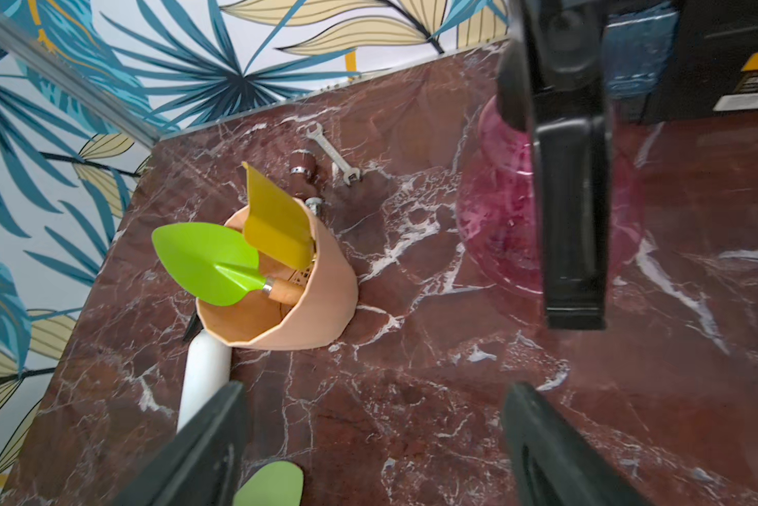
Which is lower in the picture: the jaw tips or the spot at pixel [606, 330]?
The jaw tips.

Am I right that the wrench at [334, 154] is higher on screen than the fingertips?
Yes.

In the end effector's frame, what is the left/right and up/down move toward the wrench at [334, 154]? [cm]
Left 6.5 centimeters, down 8.5 centimeters.

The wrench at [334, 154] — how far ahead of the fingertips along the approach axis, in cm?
43.3 centimeters.

